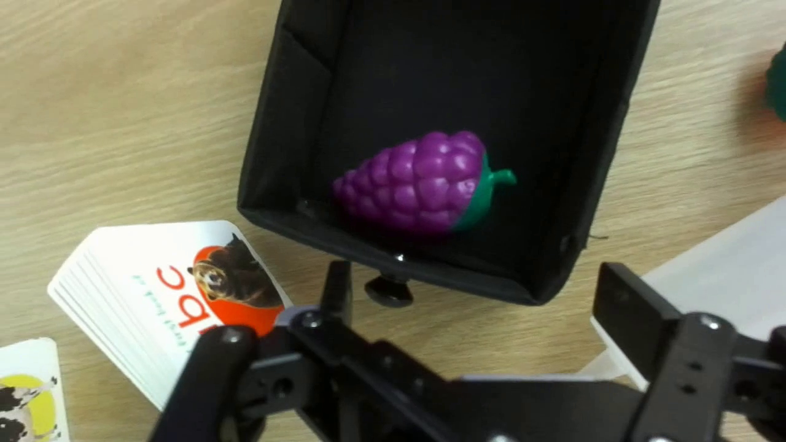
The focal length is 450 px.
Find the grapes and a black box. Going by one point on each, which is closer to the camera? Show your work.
Grapes: at (417, 184), depth ≈ 19.4 cm
Black box: at (607, 135), depth ≈ 16.0 cm
Compare the depths: 16.0 < 19.4
Closer to the camera: black box
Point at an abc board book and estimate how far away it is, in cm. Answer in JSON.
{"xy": [153, 277], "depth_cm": 17.6}
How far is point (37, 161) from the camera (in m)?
0.289
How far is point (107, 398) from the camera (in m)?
0.284
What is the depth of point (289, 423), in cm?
25.9
